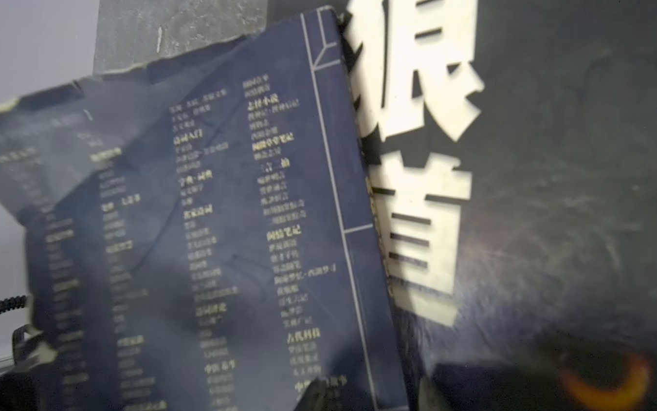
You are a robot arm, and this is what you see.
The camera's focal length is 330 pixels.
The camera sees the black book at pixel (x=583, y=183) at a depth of 5.8 cm.
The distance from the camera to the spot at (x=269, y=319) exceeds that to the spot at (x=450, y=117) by 2.2 cm.
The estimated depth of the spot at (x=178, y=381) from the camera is 11.0 cm.
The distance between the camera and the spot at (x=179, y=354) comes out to 11.1 cm.
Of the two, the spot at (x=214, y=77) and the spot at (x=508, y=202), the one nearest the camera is the spot at (x=508, y=202).
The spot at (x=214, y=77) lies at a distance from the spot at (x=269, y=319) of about 7.4 cm.
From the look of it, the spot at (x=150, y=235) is 11.7 cm from the camera.
